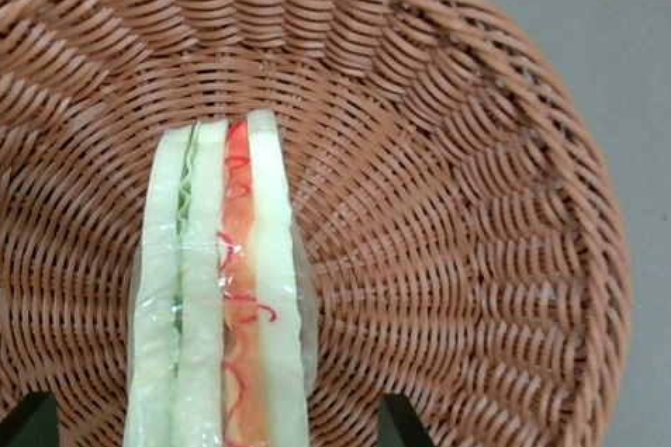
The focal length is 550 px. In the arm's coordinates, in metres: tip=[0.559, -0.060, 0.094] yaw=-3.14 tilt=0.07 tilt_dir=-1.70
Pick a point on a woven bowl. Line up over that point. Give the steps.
Woven bowl: at (457, 212)
Spot straight below the gripper: (222, 402)
Gap right in the picture ≈ 0.099 m
Gap up in the picture ≈ 0.050 m
Picture right, in the arm's axes = (cos(yaw), sin(yaw)) = (cos(-3.14), sin(-3.14)) = (-1.000, -0.002)
Picture up, in the arm's axes = (-sin(yaw), cos(yaw)) = (0.002, -1.000)
Move = gap right * picture right + gap up * picture up = 0.099 * (-1.000, -0.002) + 0.050 * (0.002, -1.000) = (-0.099, -0.050) m
Goal = tip + move = (0.559, -0.060) + (-0.099, -0.050) = (0.460, -0.110) m
Length of the move = sqrt((-0.099)^2 + (-0.050)^2) = 0.111 m
Already lined up (within 0.02 m)? 0.111 >= 0.02, so no
